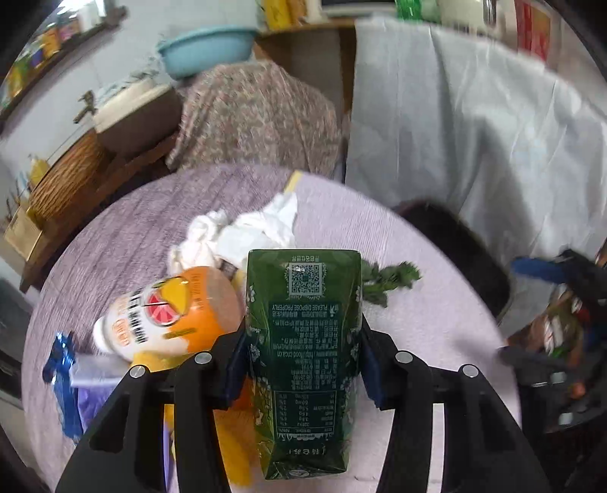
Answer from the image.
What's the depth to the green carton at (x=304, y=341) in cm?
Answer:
8.5 centimeters.
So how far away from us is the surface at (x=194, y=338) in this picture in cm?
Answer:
13.2 centimeters.
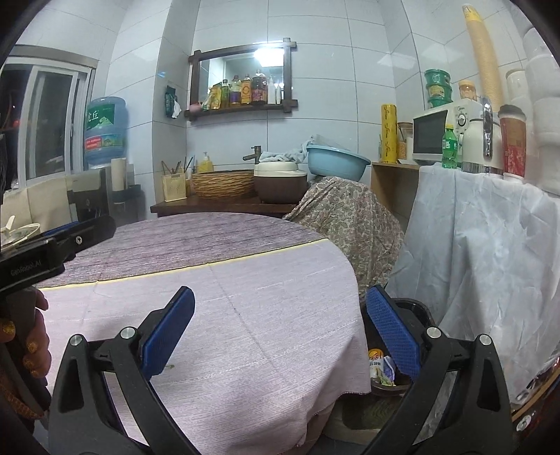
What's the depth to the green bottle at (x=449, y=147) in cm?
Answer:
51.5 centimeters.
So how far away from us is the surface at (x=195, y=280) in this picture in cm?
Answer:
34.9 centimeters.
